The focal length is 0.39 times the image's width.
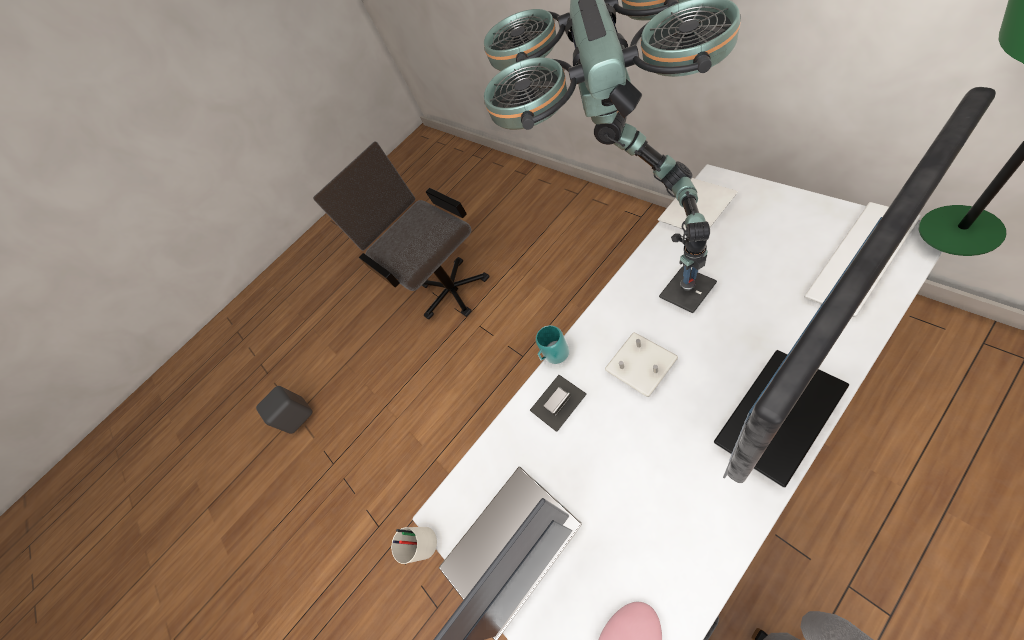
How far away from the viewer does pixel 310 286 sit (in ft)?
11.430

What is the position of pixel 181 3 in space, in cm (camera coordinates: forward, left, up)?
(269.6, 209.6, 200.7)

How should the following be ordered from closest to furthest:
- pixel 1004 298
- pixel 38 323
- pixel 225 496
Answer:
pixel 1004 298 < pixel 225 496 < pixel 38 323

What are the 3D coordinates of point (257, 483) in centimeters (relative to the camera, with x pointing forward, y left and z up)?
(265.3, 158.8, -102.0)

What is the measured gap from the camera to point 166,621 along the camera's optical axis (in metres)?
2.374

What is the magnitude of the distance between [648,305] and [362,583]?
76.68 inches

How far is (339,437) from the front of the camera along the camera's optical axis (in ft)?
8.636

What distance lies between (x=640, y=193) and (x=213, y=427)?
3.373 metres

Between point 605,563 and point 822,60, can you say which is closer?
point 605,563

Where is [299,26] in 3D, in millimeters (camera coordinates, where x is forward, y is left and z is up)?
(3179, 1589, 2194)

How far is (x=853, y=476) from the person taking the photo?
1.729 m

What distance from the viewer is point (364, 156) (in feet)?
7.728

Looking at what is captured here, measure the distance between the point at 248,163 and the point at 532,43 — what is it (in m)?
2.940

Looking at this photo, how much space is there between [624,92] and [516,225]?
190.3 centimetres

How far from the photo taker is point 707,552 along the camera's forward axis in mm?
1151

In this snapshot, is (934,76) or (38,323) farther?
(38,323)

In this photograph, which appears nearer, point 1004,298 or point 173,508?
point 1004,298

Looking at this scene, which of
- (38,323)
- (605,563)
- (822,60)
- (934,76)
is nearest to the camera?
(605,563)

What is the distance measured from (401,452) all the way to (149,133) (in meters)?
2.746

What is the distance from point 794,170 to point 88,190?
4190 mm

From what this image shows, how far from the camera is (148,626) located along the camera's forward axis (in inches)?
94.23

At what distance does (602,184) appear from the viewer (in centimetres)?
299.2

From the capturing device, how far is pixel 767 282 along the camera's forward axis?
58.37 inches
